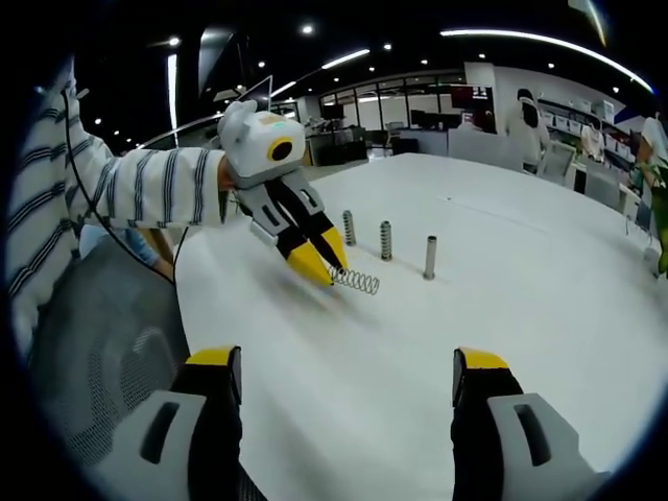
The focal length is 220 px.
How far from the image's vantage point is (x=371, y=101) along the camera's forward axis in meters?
4.904

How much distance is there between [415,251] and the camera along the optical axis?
33.0 cm

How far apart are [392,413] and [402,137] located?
5.145 metres

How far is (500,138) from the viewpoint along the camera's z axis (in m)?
0.890

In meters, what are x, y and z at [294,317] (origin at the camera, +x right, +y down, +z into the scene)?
(-0.057, 0.075, 0.250)

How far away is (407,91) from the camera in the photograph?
14.338 feet

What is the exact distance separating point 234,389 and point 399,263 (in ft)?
0.888

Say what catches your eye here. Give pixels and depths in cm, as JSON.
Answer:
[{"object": "bare pin", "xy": [429, 257], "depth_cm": 25.8}]

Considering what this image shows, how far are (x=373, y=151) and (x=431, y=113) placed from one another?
1.811 metres

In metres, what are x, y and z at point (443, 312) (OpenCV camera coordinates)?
(0.112, 0.065, 0.224)

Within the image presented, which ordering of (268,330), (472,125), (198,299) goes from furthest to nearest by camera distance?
(472,125) > (198,299) > (268,330)

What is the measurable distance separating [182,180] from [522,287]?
47.3cm

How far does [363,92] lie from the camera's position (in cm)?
482.6

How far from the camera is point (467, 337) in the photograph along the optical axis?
0.622 feet

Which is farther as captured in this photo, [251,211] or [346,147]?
[346,147]

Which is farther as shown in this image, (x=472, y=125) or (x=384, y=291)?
(x=472, y=125)

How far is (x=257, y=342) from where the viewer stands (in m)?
0.222

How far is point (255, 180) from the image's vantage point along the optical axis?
0.650 feet
